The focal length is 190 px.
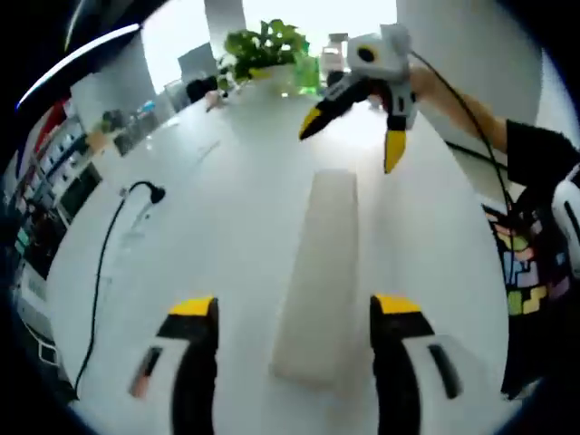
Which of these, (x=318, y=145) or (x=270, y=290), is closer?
(x=270, y=290)

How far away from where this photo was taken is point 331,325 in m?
0.147

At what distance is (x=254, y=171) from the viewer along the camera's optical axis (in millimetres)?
312

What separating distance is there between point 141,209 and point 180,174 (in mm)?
114

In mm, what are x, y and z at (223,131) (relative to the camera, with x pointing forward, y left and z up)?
(462, 202, 228)

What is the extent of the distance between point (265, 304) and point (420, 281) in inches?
6.50

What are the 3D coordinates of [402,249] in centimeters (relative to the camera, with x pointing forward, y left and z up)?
(19.2, -12.2, -4.0)

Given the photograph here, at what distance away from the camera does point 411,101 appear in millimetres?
164

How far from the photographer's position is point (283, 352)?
13.5 cm

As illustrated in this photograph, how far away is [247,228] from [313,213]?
8.4 centimetres

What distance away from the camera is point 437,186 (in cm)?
25.5

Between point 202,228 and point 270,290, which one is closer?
point 270,290

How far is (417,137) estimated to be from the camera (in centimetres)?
37.1

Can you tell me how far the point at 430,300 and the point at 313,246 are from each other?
5.72 inches

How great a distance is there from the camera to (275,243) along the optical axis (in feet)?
0.710

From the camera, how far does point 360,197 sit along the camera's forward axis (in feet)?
0.825

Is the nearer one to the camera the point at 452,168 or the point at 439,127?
the point at 452,168

